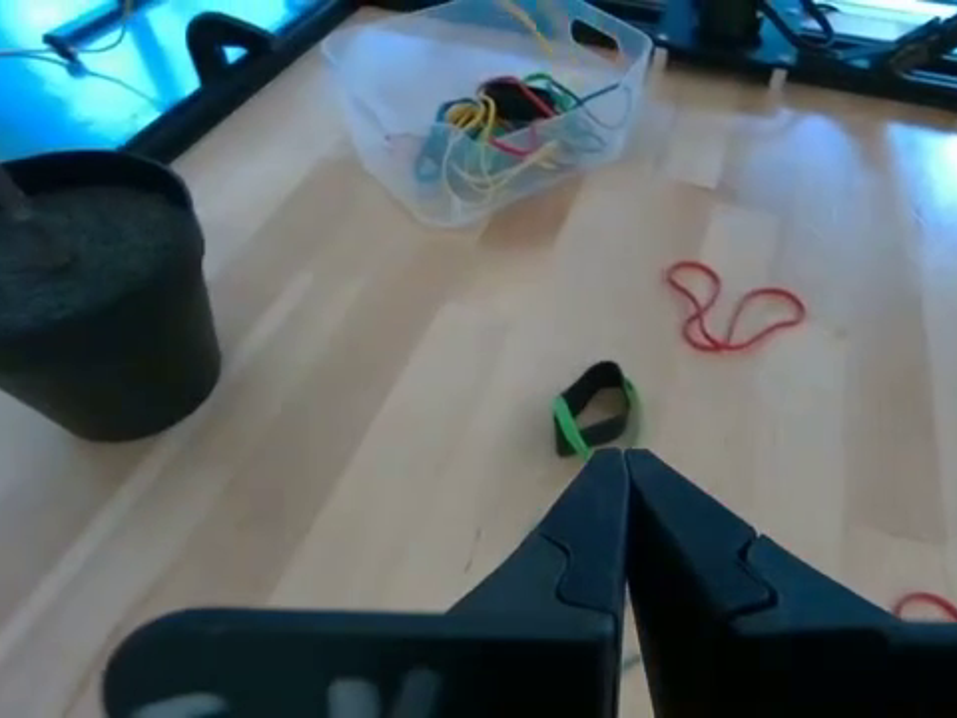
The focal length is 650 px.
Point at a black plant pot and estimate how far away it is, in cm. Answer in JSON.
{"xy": [108, 359], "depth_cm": 26.4}
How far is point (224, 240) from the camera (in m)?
0.413
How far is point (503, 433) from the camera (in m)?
0.327
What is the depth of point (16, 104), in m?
2.094
